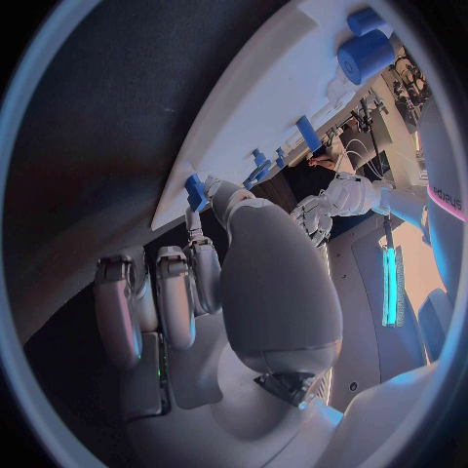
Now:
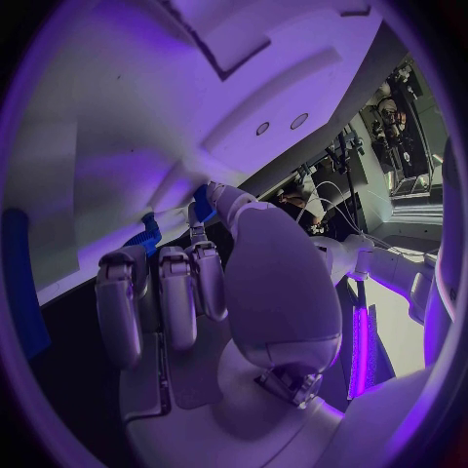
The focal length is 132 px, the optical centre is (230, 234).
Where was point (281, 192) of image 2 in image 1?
[310, 156]
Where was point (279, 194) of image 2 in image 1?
[308, 158]
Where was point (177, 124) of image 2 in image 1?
[312, 115]
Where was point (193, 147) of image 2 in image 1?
[309, 122]
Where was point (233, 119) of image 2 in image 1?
[322, 113]
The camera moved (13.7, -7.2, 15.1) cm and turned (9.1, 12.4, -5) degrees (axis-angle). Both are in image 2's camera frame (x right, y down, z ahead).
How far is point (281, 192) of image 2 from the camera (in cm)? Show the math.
In image 1: (310, 156)
Lens distortion: too large to triangulate
Depth: about 192.1 cm
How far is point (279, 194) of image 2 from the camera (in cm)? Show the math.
In image 1: (308, 158)
Lens distortion: too large to triangulate
Depth: about 198.1 cm
